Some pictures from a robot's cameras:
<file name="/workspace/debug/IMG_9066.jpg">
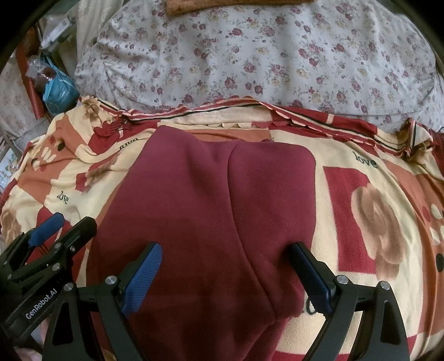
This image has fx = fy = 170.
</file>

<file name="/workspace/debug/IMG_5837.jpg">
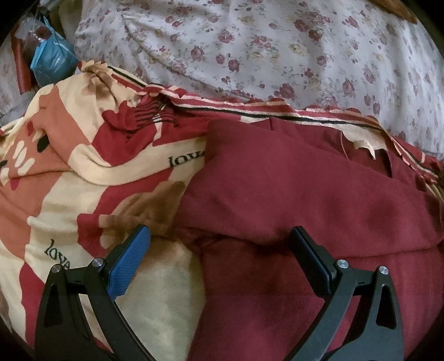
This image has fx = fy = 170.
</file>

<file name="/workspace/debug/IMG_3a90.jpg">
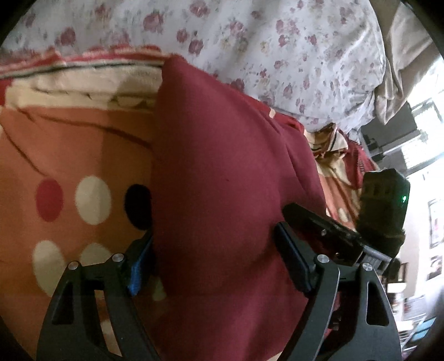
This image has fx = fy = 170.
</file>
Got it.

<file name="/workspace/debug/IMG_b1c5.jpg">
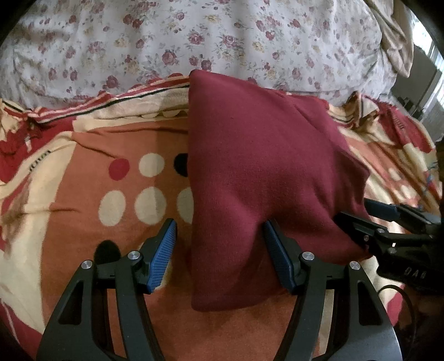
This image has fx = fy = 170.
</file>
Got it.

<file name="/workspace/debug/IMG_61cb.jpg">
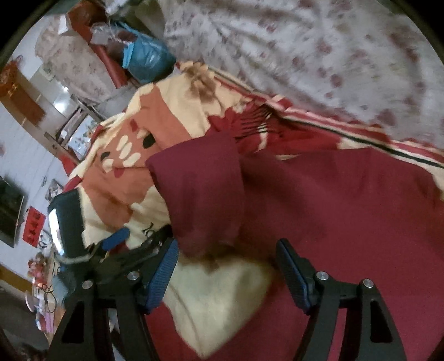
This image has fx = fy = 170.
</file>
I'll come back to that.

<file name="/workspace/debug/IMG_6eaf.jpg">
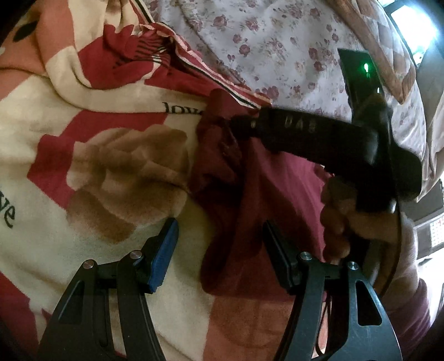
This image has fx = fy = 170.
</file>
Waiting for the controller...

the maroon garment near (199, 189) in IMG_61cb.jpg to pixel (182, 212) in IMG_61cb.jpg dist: 3 cm
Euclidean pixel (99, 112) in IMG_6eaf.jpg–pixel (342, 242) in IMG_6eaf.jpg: 25 cm
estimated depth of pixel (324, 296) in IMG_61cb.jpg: 6 cm
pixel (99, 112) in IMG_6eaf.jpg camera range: 13 cm
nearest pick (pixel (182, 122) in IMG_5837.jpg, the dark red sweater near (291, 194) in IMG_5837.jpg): the dark red sweater near (291, 194) in IMG_5837.jpg
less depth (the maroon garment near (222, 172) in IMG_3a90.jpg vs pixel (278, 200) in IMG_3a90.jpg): the maroon garment near (222, 172) in IMG_3a90.jpg
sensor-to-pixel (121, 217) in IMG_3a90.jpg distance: 11 cm
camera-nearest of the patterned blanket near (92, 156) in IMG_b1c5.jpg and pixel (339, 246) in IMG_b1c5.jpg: pixel (339, 246) in IMG_b1c5.jpg
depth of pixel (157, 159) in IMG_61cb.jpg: 16 cm
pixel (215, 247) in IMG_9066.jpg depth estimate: 11 cm
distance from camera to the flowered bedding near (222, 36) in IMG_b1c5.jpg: 23 cm
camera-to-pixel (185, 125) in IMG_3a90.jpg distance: 10 cm
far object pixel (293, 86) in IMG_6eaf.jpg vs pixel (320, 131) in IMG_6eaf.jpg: pixel (293, 86) in IMG_6eaf.jpg
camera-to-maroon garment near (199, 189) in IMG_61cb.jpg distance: 16 cm
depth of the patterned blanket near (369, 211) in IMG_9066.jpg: 16 cm
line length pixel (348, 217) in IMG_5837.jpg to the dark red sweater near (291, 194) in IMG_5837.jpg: 6 cm
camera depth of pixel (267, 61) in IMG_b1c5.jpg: 27 cm
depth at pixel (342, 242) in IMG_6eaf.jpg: 10 cm
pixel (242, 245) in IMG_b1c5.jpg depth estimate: 10 cm
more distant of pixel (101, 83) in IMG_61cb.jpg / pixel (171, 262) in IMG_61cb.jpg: pixel (101, 83) in IMG_61cb.jpg
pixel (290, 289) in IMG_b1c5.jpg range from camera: 6 cm
